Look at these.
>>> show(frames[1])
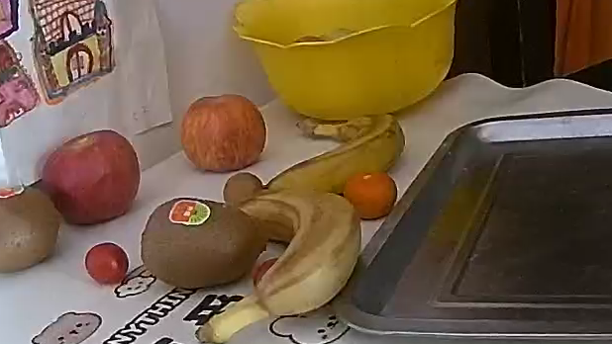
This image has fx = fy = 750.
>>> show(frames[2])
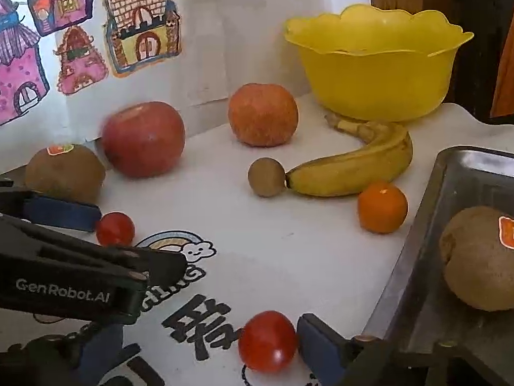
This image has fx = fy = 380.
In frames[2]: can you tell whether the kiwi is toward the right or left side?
Right
